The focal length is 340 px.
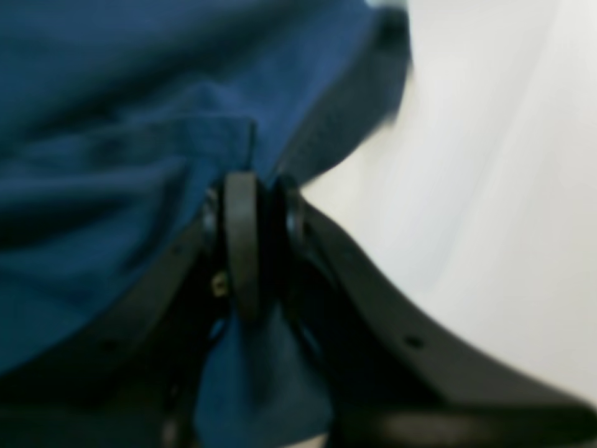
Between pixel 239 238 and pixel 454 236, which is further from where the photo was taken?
pixel 454 236

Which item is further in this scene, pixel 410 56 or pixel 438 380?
pixel 410 56

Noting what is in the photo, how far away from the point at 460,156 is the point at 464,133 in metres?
0.013

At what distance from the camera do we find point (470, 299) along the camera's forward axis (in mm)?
214

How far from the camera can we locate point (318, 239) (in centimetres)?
8.9

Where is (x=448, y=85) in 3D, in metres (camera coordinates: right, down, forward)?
(0.079, -0.073, 0.189)

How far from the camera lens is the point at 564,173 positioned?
0.227 meters

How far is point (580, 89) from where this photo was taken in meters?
0.221

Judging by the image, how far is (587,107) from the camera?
0.741 feet

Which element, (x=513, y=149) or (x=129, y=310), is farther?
(x=513, y=149)

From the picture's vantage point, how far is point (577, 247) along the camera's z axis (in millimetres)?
241

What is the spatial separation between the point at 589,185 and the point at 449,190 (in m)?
0.110

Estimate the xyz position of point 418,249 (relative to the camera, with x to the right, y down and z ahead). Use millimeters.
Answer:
(66, 14, 197)

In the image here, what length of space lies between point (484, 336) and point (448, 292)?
4.3cm

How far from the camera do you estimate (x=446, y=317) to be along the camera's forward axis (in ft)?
0.688

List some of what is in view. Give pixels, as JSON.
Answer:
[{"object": "t-shirt", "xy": [54, 155]}]

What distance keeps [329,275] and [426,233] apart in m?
0.136

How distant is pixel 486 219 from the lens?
0.211 m
